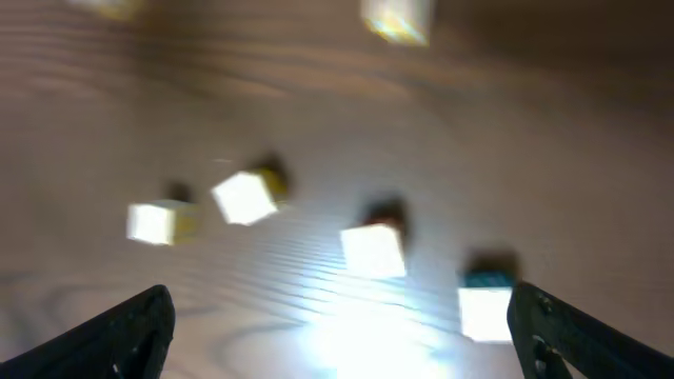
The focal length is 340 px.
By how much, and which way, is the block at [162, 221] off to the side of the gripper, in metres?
It comes to 0.139 metres left.

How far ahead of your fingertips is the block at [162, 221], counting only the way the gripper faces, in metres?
About 0.166 metres.

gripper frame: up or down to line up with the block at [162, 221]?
Shift down.

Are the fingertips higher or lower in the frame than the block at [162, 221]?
The fingertips are lower in the frame.

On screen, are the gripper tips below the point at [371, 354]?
No.

